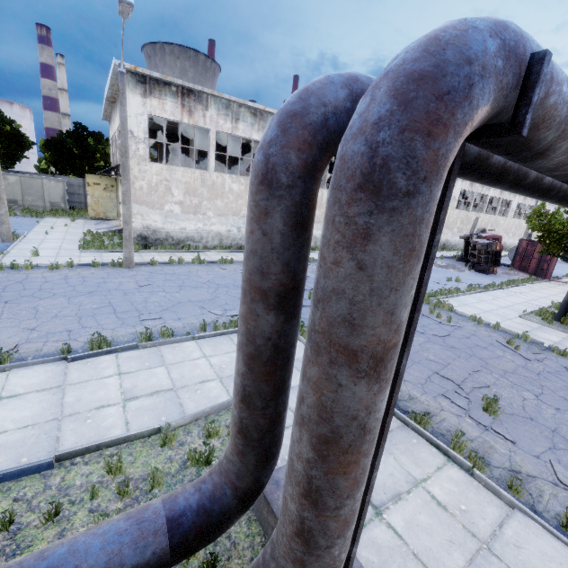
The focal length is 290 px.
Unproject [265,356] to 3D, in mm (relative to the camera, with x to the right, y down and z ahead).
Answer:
(-164, 644, 2567)

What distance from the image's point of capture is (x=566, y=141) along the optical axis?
2.16 m

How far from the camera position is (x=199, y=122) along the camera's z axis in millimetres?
18185

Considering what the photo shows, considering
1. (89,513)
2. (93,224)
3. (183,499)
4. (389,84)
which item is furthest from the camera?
(93,224)

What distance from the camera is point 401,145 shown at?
1.30 meters

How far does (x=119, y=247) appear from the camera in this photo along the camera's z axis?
695 inches

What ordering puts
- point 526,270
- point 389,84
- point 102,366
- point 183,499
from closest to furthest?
point 389,84
point 183,499
point 102,366
point 526,270

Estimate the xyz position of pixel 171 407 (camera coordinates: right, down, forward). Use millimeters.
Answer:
(-2274, 2490, 5825)

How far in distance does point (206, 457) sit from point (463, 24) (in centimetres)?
562

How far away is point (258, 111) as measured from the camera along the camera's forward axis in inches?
784

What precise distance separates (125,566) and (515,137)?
4220mm

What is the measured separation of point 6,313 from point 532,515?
13.2 meters

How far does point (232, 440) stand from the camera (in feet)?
9.83

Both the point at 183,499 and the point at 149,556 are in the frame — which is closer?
the point at 149,556

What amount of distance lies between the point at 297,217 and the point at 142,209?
60.8 ft

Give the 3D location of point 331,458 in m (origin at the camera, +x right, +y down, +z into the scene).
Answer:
(0.29, 1.09, 1.80)

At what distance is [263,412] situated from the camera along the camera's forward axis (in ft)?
9.01

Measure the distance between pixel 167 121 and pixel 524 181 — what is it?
21559mm

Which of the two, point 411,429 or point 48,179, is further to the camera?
point 48,179

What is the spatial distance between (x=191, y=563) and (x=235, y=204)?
20.0m

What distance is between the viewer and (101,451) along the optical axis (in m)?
4.72

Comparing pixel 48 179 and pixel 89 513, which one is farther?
pixel 48 179

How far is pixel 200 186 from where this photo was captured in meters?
19.4
